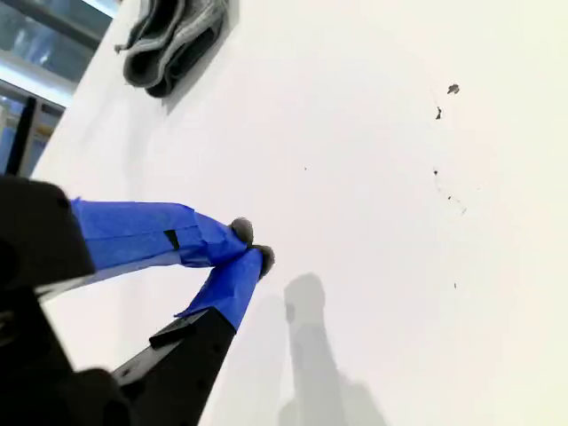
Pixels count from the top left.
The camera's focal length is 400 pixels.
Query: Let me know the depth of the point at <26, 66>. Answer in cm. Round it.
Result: 226 centimetres
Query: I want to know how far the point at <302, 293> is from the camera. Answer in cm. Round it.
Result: 17 centimetres
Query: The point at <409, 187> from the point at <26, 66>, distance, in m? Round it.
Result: 2.73 metres
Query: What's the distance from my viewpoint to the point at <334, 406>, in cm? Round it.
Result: 14 centimetres
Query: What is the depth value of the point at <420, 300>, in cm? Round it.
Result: 13 centimetres
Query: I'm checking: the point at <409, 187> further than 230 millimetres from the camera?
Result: no
